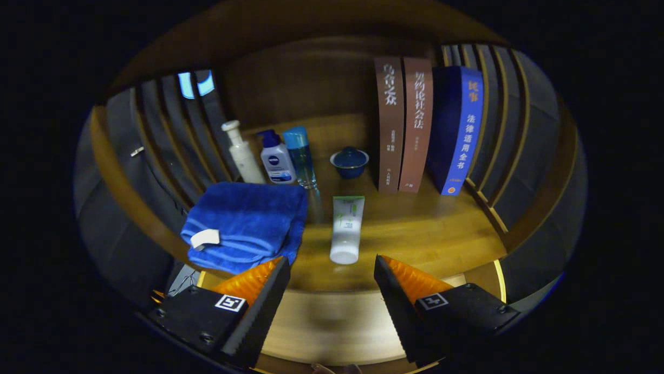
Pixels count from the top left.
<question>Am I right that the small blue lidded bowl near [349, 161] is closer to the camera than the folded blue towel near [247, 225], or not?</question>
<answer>no</answer>
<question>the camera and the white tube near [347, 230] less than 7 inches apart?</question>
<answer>no</answer>
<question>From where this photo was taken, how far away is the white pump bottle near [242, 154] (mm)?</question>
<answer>299 millimetres</answer>
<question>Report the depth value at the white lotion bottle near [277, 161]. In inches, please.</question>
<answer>13 inches</answer>
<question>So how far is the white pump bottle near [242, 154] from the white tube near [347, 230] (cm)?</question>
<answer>24 centimetres</answer>
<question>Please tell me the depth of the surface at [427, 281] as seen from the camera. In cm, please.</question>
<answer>8 centimetres</answer>
